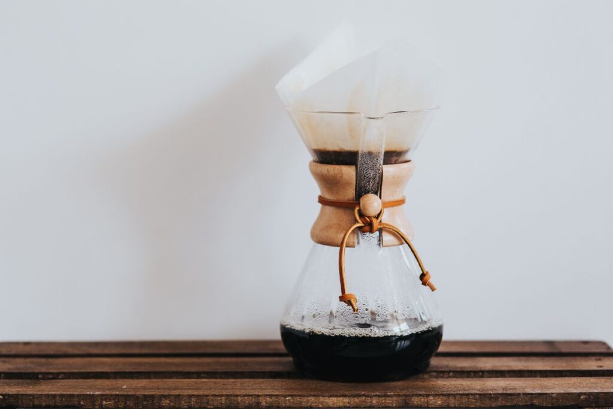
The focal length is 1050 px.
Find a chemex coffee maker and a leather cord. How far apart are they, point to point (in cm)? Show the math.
Chemex coffee maker: pixel (362, 210), depth ≈ 81.6 cm
Leather cord: pixel (369, 229), depth ≈ 82.0 cm
Gap across the image ≈ 1.5 cm
Depth gap = 82.0 - 81.6 = 0.4 cm
Distance = sqrt(gap across the image^2 + depth gap^2) = sqrt(1.5^2 + 0.4^2) = 1.6 cm
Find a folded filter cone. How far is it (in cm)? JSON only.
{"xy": [361, 98], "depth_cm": 81.6}
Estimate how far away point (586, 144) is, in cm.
97.0
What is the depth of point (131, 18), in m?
0.944
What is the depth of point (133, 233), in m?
0.972
